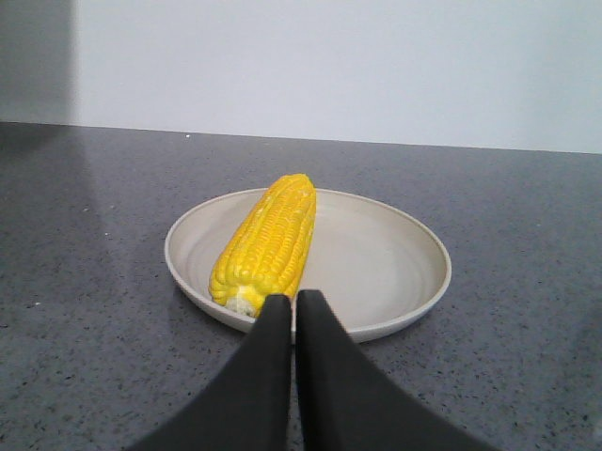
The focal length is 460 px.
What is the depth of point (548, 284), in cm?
32.4
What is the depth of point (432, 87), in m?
0.62
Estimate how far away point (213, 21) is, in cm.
58.3
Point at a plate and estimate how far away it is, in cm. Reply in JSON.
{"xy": [379, 267], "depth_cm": 31.9}
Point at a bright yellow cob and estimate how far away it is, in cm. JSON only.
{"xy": [260, 263], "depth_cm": 26.9}
